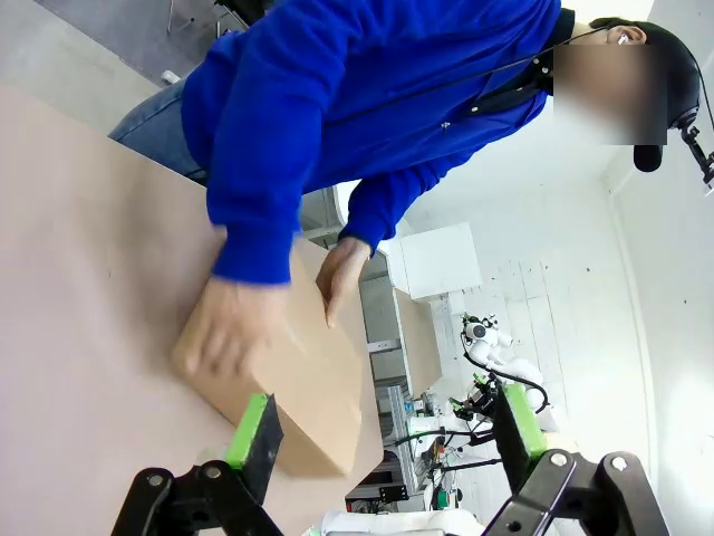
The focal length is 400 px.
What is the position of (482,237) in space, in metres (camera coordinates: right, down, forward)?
(1.096, -0.324, 3.417)

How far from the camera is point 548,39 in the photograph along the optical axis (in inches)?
19.37

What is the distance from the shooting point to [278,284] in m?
0.398

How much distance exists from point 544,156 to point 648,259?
1160 millimetres

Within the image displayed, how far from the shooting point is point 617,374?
9.081 feet

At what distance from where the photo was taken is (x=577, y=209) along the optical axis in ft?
10.319

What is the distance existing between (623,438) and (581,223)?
6.106ft

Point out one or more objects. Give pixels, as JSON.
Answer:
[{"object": "box", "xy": [297, 384]}]

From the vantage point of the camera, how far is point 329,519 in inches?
36.62

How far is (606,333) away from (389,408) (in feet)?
6.691

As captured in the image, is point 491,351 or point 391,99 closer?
point 391,99

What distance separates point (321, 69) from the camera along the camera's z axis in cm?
38.4

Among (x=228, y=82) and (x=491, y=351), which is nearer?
(x=228, y=82)

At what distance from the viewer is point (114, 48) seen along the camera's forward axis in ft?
4.754

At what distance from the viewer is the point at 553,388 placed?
2.963m

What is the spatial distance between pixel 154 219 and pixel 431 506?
1998 mm

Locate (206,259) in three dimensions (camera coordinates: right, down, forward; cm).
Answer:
(-22.2, -2.2, 57.3)

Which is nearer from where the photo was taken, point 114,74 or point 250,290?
point 250,290
